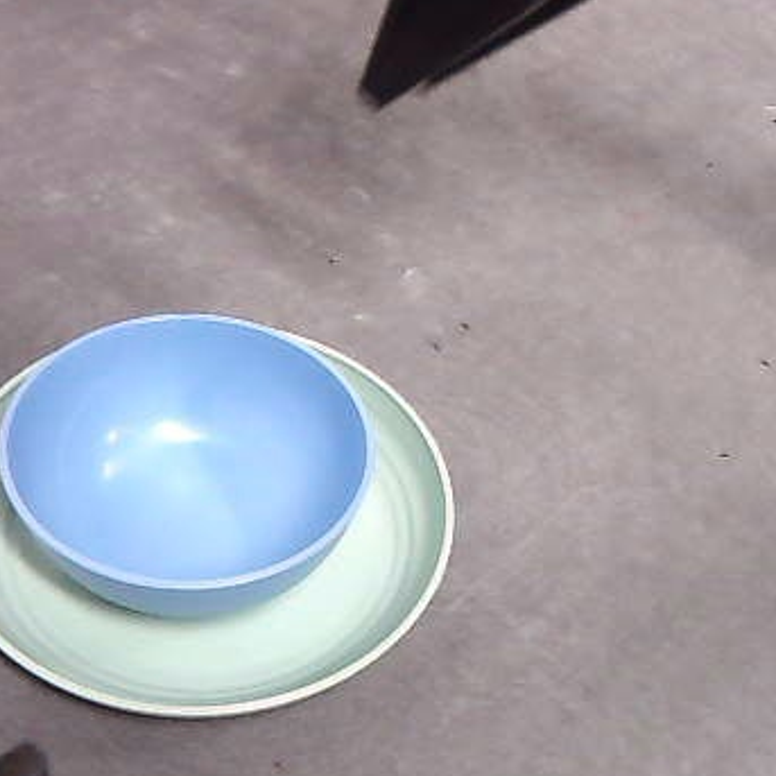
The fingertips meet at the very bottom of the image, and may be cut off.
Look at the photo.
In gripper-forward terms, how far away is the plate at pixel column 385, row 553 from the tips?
29.4 cm
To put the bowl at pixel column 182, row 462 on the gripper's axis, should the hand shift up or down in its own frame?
Down
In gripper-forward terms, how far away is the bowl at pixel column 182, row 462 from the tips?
31.7 cm
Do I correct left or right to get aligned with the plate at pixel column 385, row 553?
Left
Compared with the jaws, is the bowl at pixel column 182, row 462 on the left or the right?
Left
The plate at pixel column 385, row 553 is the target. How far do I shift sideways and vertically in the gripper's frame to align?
Left by 2.1 cm, down by 9.2 cm
